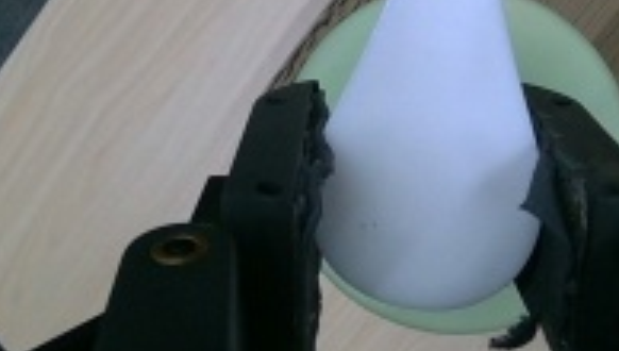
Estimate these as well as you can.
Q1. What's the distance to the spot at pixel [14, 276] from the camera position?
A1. around 50.8 cm

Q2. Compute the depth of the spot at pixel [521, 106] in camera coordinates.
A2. around 9.4 cm

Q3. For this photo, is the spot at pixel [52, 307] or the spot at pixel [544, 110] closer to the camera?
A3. the spot at pixel [544, 110]

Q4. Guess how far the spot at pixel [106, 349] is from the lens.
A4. around 6.0 cm

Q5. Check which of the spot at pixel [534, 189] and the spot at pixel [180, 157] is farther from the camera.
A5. the spot at pixel [180, 157]

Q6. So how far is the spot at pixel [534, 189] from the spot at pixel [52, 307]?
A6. around 46.7 cm

